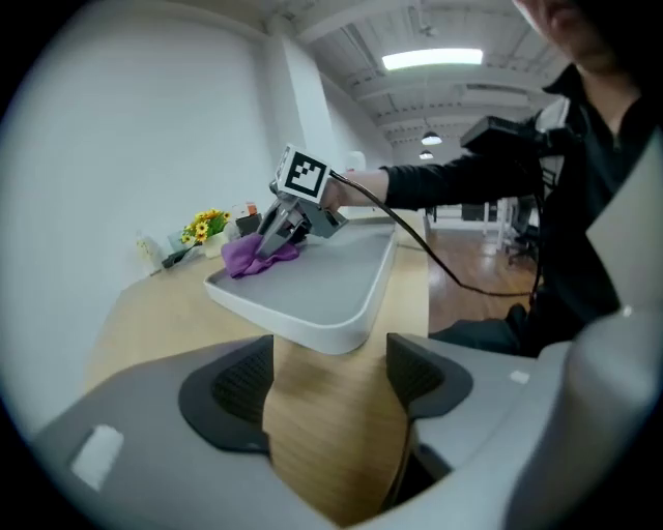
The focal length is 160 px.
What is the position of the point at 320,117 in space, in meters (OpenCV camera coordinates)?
(-0.091, -1.279, 1.074)

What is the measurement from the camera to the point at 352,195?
26.1 centimetres

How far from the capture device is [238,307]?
6.25 inches

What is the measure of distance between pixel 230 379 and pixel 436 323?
123.8cm

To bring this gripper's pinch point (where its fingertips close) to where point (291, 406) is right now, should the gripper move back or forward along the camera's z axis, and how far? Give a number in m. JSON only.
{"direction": "back", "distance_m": 0.033}

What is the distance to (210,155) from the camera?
662mm

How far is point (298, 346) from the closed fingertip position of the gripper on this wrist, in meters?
0.04

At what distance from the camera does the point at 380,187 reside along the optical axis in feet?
0.83

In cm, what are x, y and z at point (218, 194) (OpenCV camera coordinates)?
(-65.2, -40.1, 74.7)

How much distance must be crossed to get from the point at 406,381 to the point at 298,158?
9.84 inches

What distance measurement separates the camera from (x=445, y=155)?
3.48 meters

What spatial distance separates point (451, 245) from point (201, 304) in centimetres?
266.3

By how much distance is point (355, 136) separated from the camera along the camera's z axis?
238.6 cm

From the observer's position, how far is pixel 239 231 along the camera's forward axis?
29.20 inches

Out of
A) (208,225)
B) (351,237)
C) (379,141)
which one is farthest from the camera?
(379,141)

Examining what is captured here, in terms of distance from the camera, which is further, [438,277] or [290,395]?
[438,277]

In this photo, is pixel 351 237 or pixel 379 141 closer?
pixel 351 237

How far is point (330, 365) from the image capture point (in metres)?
0.10

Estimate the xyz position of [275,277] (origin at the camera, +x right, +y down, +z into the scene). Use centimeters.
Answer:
(-8.2, 2.2, 22.1)

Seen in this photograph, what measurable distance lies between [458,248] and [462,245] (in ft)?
0.58

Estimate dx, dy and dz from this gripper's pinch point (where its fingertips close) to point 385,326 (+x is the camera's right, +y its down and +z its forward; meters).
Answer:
(0.040, 0.002, 0.017)

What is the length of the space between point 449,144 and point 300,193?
5769 millimetres

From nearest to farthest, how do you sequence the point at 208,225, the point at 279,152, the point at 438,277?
the point at 208,225
the point at 279,152
the point at 438,277

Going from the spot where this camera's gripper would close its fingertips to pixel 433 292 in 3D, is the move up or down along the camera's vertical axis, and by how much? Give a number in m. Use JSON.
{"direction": "down", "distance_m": 0.203}

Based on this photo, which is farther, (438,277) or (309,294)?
(438,277)

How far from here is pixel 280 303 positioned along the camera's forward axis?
16.3 cm

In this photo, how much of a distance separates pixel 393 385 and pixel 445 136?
592.2 centimetres
